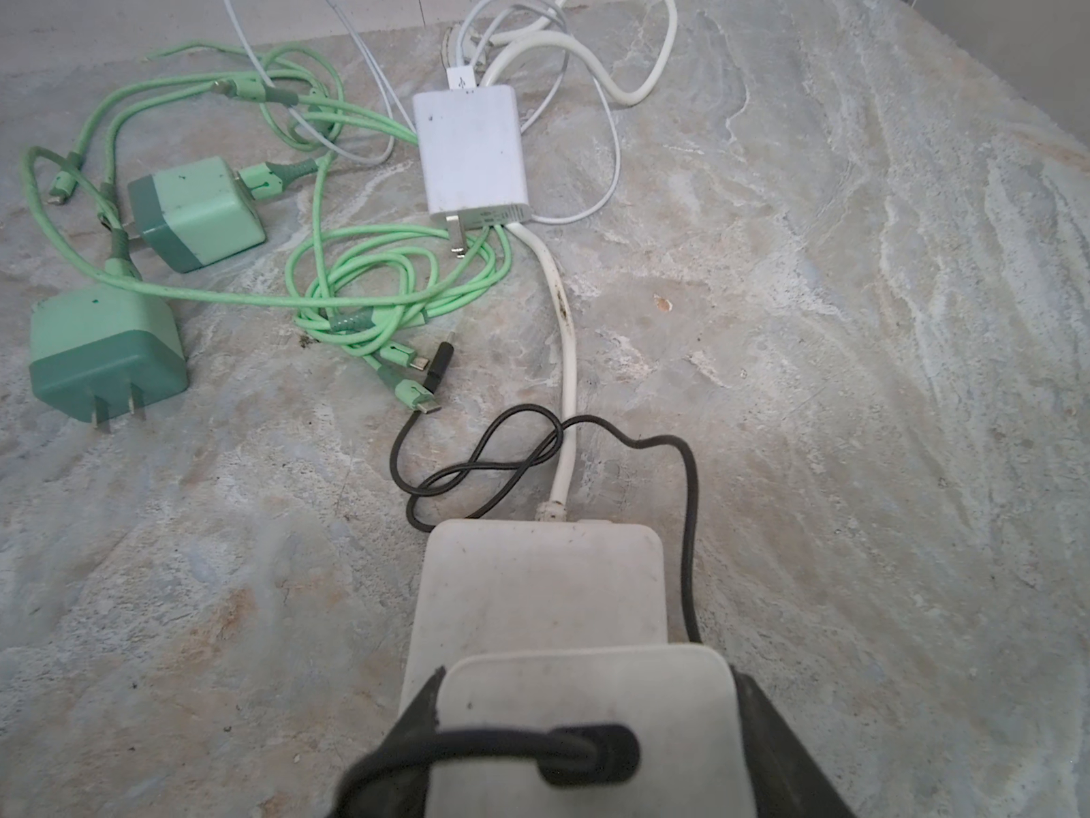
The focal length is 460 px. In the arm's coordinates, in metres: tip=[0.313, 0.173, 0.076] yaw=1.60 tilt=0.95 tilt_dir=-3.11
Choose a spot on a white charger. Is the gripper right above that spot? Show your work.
White charger: at (469, 131)
Spot straight below the gripper: (587, 704)
Gap right in the picture ≈ -0.055 m
Gap up in the picture ≈ 0.226 m
Picture right, in the arm's axes = (cos(yaw), sin(yaw)) = (cos(1.60), sin(1.60)) = (-0.029, 1.000)
Picture up, in the arm's axes = (-sin(yaw), cos(yaw)) = (-1.000, -0.029)
Move = gap right * picture right + gap up * picture up = -0.055 * (-0.029, 1.000) + 0.226 * (-1.000, -0.029) = (-0.224, -0.062) m
New position = tip + move = (0.313, 0.173) + (-0.224, -0.062) = (0.089, 0.111) m
Length of the move = sqrt((-0.224)^2 + (-0.062)^2) = 0.232 m
Lined up (within 0.02 m)? 0.232 >= 0.02, so no
